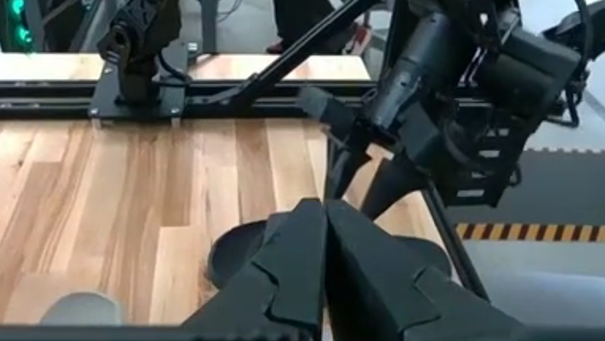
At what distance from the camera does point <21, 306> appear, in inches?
Roughly 19.1 in.

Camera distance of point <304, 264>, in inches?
Roughly 2.9 in.

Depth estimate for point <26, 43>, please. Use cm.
Roughly 205.7 cm.

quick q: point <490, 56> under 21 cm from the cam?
No.

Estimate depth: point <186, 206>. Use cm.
Roughly 60.1 cm.

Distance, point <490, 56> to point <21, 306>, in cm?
Roughly 48.1 cm.

